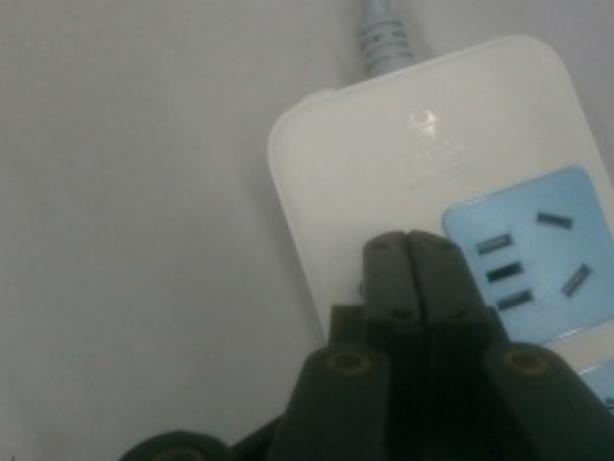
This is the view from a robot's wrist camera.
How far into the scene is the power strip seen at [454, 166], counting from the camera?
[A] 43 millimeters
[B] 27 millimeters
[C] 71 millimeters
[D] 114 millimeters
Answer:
D
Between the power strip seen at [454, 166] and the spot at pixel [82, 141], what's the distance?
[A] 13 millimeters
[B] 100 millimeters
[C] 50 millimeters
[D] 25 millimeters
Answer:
B
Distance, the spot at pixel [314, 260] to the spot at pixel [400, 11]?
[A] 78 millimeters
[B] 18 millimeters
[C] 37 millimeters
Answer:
A
